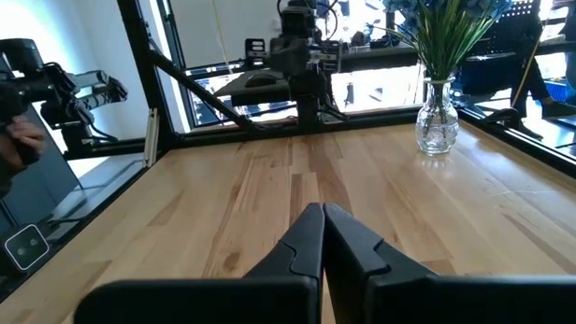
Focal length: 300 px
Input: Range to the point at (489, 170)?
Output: About 477 mm from the camera.
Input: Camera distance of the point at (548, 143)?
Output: 516 mm or so.
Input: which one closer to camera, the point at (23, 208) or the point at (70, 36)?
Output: The point at (23, 208) is nearer the lens.
